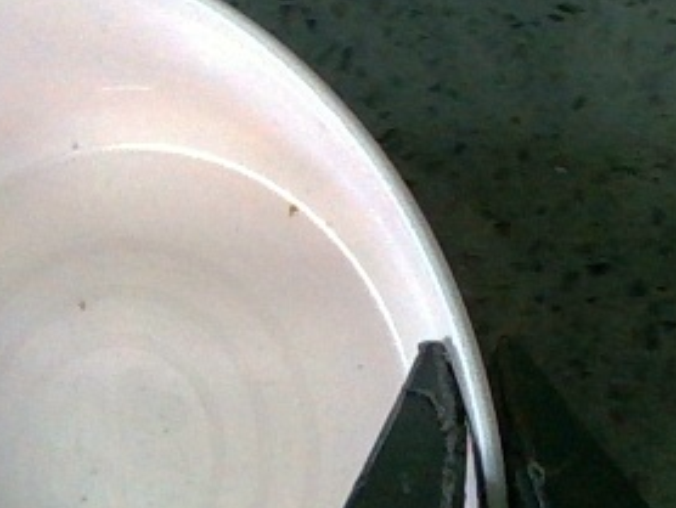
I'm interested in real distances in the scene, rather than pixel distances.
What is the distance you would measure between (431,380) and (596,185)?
5.6 centimetres

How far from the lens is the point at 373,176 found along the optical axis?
0.292 feet

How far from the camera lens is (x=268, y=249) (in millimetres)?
135

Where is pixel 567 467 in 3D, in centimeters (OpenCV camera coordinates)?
(1.9, 1.7, 7.9)

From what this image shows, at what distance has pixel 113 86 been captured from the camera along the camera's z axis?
0.422 feet

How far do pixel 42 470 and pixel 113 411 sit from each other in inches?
0.54

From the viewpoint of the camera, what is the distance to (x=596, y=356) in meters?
0.132

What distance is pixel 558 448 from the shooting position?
8.2cm

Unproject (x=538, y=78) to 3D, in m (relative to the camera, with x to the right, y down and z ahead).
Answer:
(0.029, -0.026, 0.138)

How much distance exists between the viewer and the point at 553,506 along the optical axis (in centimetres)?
7.6

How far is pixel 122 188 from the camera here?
0.458ft

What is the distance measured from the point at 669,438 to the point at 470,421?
55 millimetres

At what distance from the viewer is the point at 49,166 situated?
14.1 cm

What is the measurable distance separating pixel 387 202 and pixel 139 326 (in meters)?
0.061

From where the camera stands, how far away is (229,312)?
136 mm

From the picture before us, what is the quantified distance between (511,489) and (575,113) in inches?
2.72

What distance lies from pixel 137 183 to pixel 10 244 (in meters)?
0.021

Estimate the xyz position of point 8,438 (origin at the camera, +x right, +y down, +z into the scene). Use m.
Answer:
(-0.047, 0.026, 0.145)
